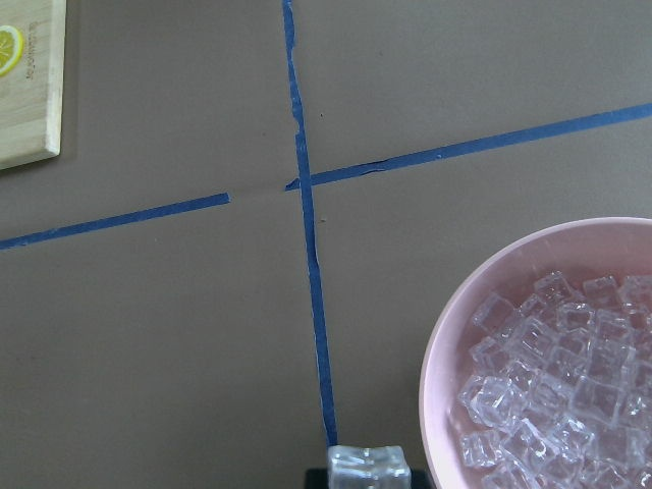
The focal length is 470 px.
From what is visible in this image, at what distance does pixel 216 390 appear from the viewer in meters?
0.394

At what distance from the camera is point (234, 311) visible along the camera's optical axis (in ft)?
1.323

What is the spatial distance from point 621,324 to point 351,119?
0.255m

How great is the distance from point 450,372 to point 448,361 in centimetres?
1.2

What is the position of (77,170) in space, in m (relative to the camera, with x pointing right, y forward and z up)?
(-0.253, 0.477, 0.073)

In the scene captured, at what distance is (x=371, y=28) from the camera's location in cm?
42.3

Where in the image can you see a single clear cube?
[369,468]

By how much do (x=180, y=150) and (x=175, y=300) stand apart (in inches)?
5.62

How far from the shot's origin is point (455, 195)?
0.374 m

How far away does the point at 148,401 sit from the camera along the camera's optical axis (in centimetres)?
40.7

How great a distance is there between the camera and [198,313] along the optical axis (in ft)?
1.351

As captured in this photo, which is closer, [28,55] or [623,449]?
[623,449]

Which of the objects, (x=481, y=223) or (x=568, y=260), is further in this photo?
(x=481, y=223)

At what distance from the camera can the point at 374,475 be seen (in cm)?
13.7

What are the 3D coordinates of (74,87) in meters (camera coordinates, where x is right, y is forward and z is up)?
(-0.269, 0.501, 0.166)

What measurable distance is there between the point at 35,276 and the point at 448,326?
1.335ft

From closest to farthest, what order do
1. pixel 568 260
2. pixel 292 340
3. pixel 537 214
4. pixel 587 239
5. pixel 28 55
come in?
1. pixel 587 239
2. pixel 568 260
3. pixel 537 214
4. pixel 292 340
5. pixel 28 55

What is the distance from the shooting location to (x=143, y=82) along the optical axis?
47.8cm
